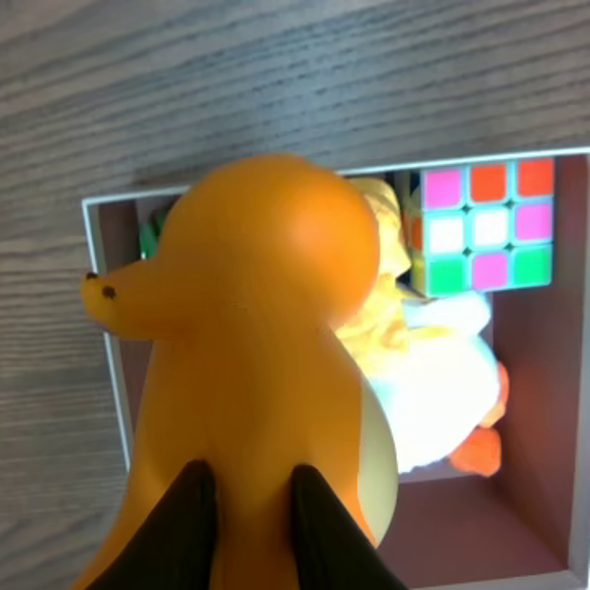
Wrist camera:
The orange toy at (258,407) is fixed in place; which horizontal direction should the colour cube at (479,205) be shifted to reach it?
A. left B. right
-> A. left
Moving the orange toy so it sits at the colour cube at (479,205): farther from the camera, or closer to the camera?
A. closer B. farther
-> B. farther
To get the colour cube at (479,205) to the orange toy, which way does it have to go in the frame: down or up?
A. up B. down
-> B. down
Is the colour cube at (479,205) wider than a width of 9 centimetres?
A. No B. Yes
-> A. No
